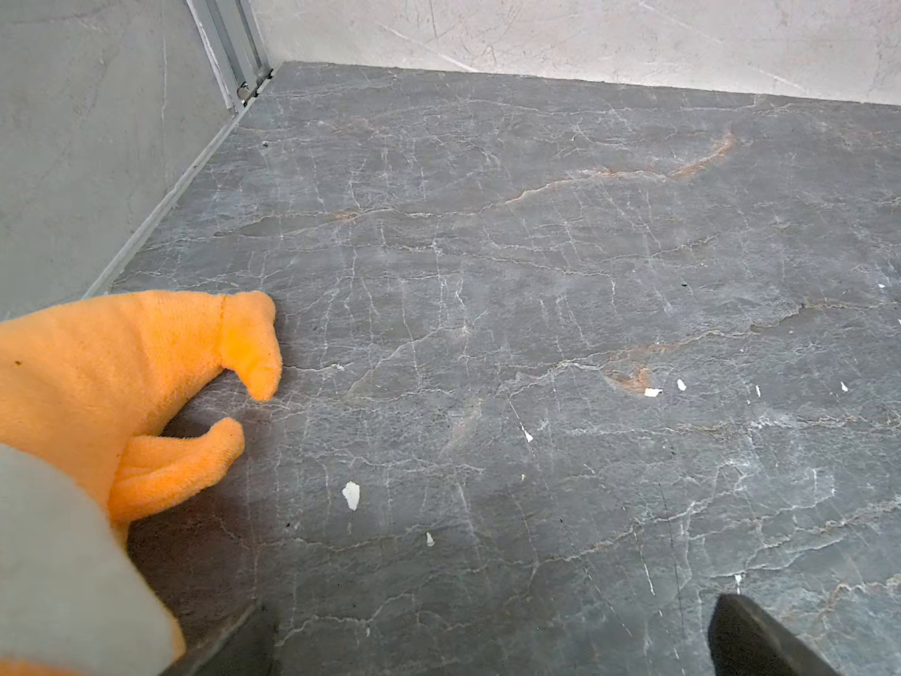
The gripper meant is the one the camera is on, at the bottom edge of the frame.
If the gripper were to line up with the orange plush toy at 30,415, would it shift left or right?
Left.
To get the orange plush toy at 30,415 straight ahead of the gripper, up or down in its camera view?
Up.
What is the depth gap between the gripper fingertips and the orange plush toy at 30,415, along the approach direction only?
~0.041 meters.
